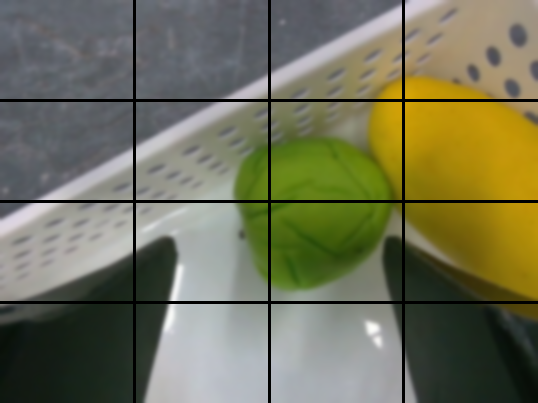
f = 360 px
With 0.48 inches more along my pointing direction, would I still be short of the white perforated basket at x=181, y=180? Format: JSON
{"estimate": true}
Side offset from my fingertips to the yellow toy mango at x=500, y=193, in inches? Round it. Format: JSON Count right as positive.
{"right_in": 3}
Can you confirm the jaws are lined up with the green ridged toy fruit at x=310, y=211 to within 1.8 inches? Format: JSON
{"estimate": true}
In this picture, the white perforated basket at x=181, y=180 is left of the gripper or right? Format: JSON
{"estimate": "left"}
